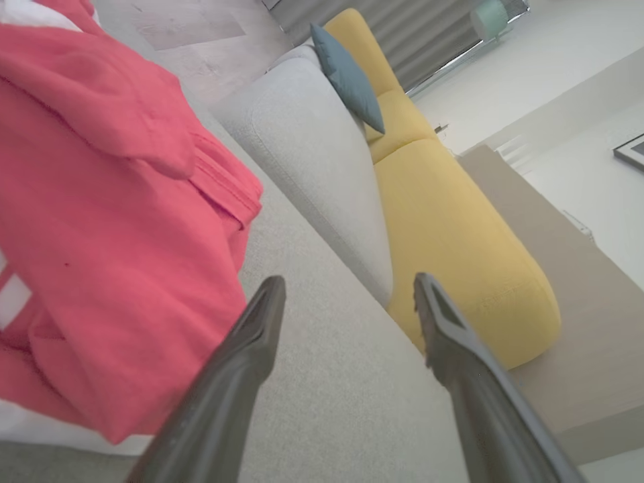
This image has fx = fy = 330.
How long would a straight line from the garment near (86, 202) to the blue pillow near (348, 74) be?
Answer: ~1.724 meters
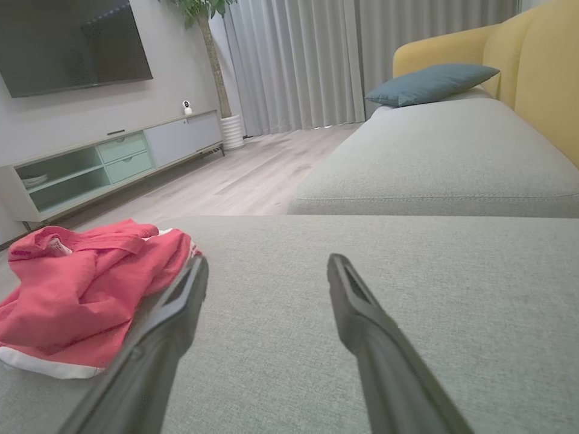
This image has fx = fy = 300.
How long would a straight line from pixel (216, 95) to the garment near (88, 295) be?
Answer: ~3.782 meters
